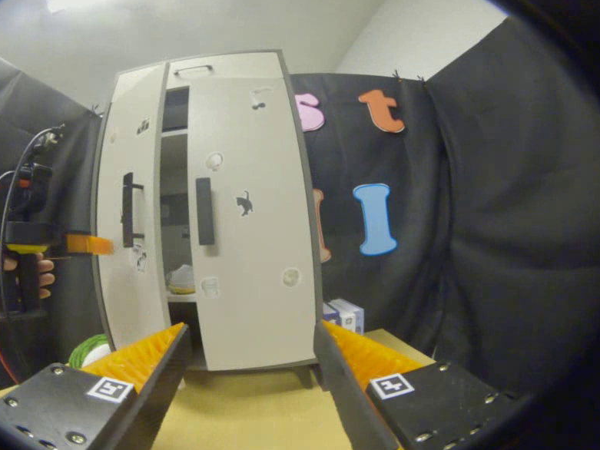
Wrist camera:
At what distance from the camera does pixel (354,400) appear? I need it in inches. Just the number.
2.8
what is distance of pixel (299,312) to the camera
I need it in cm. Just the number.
49.2
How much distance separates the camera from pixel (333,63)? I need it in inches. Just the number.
83.6
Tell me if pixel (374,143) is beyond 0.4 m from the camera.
Yes.
